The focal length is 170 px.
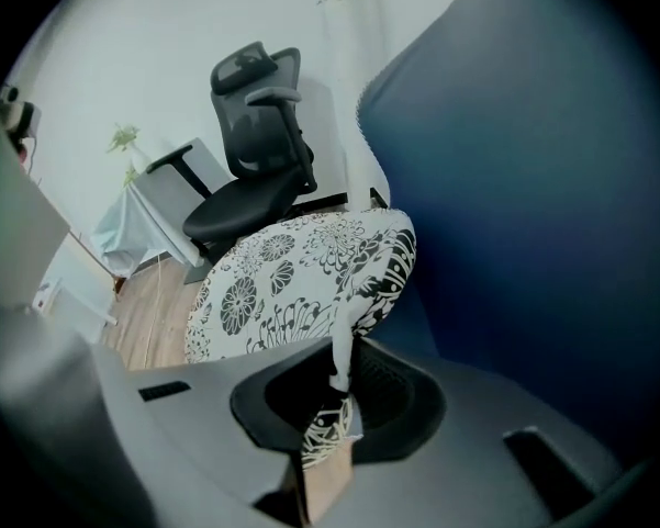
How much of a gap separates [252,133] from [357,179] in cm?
59.0

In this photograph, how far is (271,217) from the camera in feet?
1.569

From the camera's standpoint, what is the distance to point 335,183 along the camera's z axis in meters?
1.147

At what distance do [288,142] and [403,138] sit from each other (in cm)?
70.9

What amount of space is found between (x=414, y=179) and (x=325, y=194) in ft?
3.655

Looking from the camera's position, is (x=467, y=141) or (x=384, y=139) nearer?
(x=467, y=141)

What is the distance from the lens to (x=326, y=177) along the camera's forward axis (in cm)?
110.2

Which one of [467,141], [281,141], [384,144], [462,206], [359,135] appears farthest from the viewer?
[281,141]

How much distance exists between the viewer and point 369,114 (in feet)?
0.694

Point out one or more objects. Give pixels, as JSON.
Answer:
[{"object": "cushion", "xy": [293, 284]}, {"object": "blue chair", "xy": [533, 202]}]

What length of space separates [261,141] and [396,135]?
0.783 metres

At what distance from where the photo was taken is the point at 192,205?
2.236 feet

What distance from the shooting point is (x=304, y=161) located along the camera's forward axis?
544 mm

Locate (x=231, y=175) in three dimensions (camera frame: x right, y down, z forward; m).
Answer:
(-0.681, -0.598, 0.956)

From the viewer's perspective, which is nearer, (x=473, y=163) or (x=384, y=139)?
(x=473, y=163)

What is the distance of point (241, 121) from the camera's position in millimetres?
619

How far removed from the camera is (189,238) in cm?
61.6

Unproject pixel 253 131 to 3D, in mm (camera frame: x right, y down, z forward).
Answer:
(-391, -654, 646)
